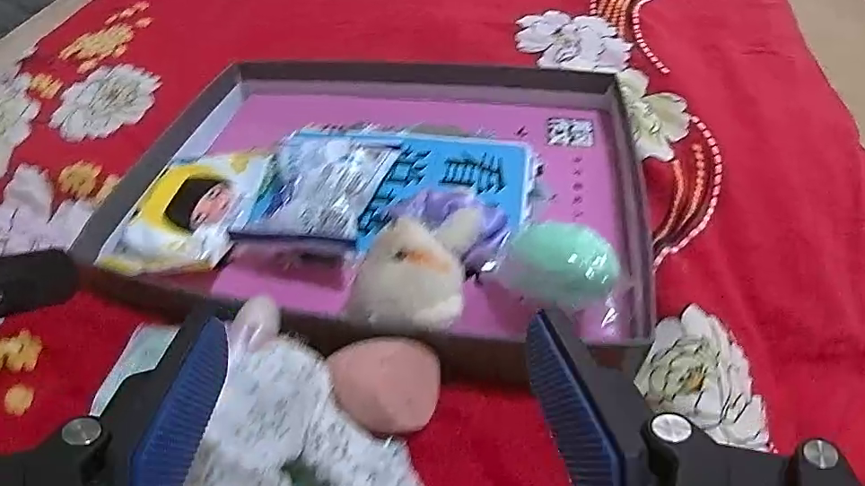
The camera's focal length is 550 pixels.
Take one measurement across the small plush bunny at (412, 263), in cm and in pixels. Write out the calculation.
Physical size: about 4.5 cm
Edges: (366, 253), (464, 275)
Size in pixels = sqrt((464 - 366)^2 + (275 - 253)^2) = 100 px
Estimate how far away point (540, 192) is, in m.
0.32
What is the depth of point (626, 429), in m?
0.07
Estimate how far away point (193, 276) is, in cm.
29.1
